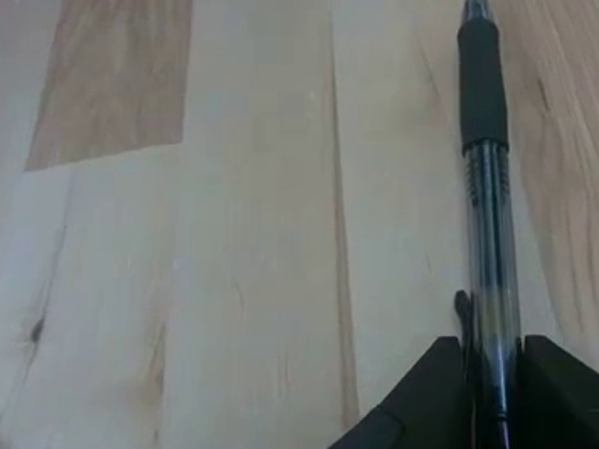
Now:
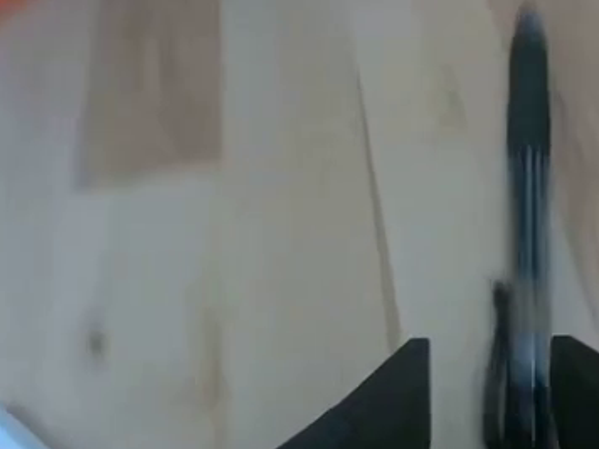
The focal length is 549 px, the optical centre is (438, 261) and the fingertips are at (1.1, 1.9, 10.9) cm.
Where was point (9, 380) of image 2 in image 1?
out of view
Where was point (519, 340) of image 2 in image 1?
[484, 344]
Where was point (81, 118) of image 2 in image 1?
[41, 95]
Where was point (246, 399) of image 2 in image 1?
[186, 400]
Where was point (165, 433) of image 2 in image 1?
[99, 432]
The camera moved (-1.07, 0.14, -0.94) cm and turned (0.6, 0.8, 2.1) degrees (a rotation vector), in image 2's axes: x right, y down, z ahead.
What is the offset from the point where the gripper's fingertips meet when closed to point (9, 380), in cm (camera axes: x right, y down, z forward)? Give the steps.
Match in image 1: out of view, so can't triangulate
Estimated depth ≈ 13.7 cm
Right of the camera ≈ -10.9 cm
Down from the camera ≈ 3.0 cm
From the fingertips = (right, down, depth) − fingertips = (-10.9, 3.0, 13.7) − (1.1, 1.9, 10.9) = (-12.0, 1.1, 2.8) cm
If I closed now, would that point be between the fingertips? no
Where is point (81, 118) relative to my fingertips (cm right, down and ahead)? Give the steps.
Match in image 1: (41, 95)
Lens distortion: small
Without the rotation = (41, 95) rotated by (-0.6, -0.8, -2.1) degrees = (25, 114)
Parallax in x = 25 − 81 = -56 px
Pixels from centre = 25 − 438 = -413 px
Depth = (focal length × move right − pixels from centre × move ahead) / parallax = (549 × (-1.07) − (-413) × (-0.94)) / (-56) = (-587.43 − 388.22) / (-56) = -975.65 / (-56) = 17.4 cm
Right of the camera = (x − centre x) × depth / focal length = (81 − 438) × 17.4 / 549 = -11.3 cm
Down from the camera = (y − centre y) × depth / focal length = (118 − 261) × 17.4 / 549 = -4.5 cm
From the fingertips = (right, down, depth) − fingertips = (-11.3, -4.5, 17.4) − (1.1, 1.9, 10.9) = (-12.4, -6.4, 6.5) cm
If I closed now, would that point be between the fingertips? no
